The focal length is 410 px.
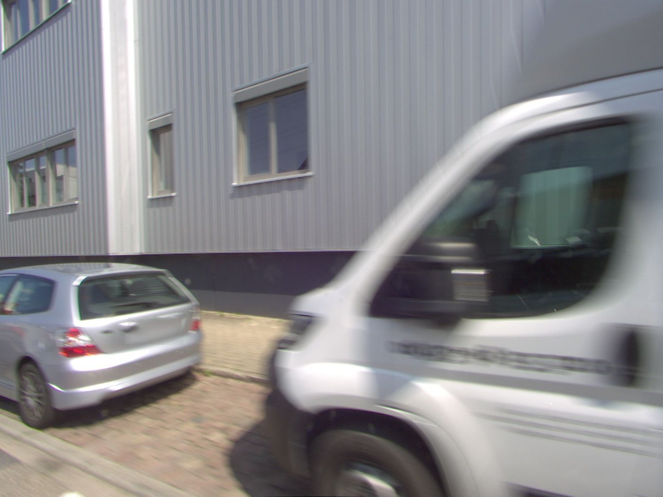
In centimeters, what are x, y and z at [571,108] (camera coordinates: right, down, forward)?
(88, -49, 154)

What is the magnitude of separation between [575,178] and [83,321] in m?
3.71

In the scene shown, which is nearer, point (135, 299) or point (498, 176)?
point (498, 176)

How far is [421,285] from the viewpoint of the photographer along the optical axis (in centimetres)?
181

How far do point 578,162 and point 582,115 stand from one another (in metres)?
0.16

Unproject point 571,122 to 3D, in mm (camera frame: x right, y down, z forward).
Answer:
(882, -445, 1548)

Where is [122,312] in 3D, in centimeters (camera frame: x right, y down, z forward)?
(-194, 57, 369)

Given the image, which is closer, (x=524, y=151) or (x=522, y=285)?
(x=524, y=151)

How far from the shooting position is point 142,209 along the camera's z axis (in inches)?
389

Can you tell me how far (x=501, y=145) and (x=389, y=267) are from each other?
667mm

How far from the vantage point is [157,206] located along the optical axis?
9.54 metres

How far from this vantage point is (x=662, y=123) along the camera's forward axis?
1442 mm

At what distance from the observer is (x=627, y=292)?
143cm

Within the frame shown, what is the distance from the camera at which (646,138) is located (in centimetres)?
144

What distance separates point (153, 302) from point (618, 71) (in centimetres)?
397

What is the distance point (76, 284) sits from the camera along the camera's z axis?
3702 mm

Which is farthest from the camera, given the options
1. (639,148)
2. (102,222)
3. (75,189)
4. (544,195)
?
(75,189)

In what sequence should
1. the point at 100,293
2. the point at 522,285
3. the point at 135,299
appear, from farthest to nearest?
1. the point at 100,293
2. the point at 135,299
3. the point at 522,285

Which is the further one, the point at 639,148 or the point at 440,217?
the point at 440,217

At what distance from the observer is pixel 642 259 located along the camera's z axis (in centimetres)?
142

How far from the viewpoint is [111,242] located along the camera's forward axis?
935 cm

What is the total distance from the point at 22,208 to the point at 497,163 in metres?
14.8

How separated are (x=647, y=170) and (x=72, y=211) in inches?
466
